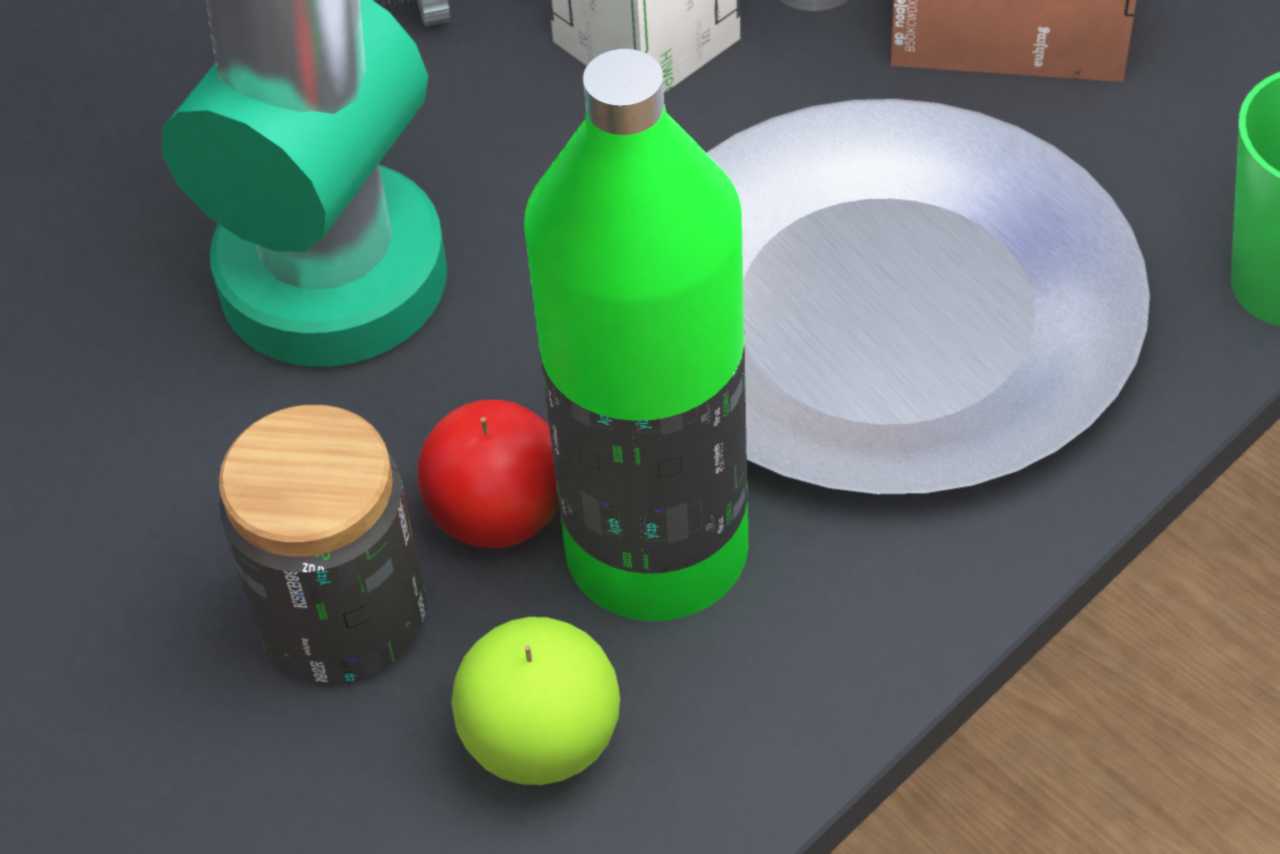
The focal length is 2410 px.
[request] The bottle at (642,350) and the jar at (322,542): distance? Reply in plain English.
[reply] In the real scene, the bottle at (642,350) and the jar at (322,542) are separated by 6.6 in, point to point.
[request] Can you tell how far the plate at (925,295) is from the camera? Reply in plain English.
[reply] The range from the camera to the plate at (925,295) is 48.8 in.
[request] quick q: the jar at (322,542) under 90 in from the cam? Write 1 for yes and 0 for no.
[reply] 1
